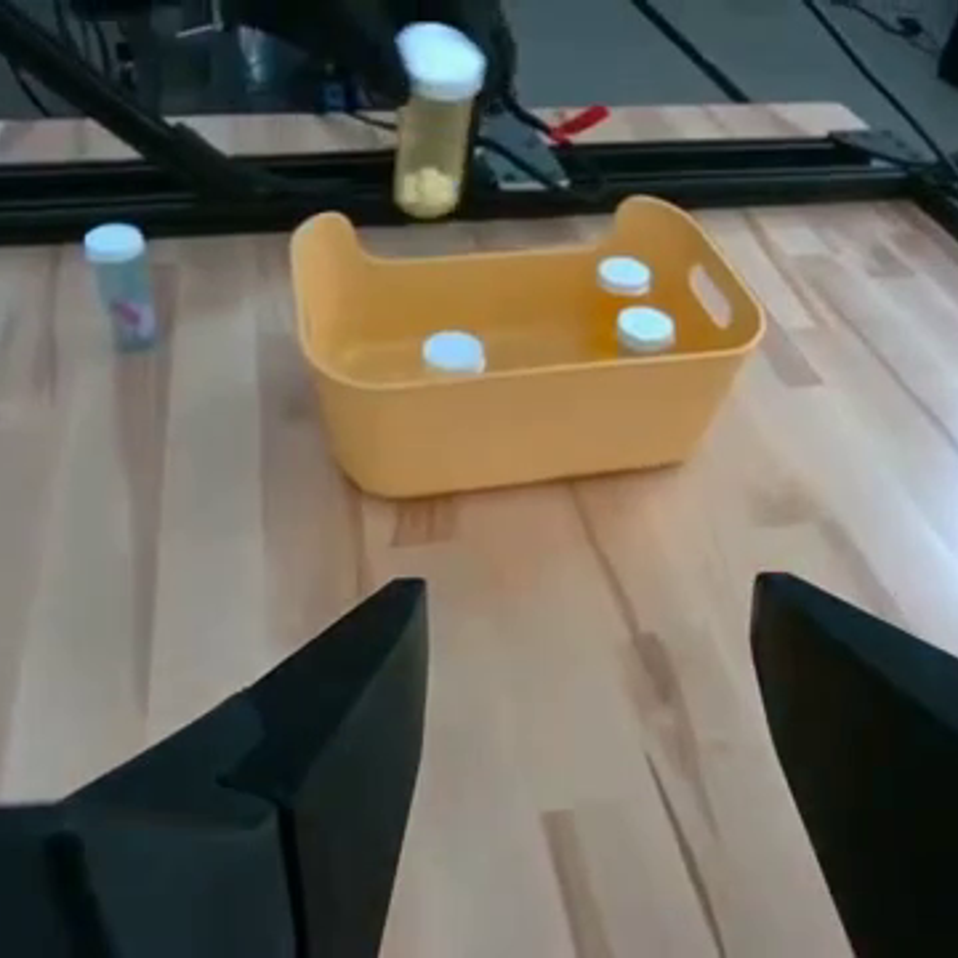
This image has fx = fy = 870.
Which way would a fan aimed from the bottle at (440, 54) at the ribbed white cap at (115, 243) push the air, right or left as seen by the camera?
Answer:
left
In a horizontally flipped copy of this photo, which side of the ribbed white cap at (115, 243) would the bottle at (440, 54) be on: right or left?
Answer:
left
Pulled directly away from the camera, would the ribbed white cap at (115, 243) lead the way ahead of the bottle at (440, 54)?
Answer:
yes
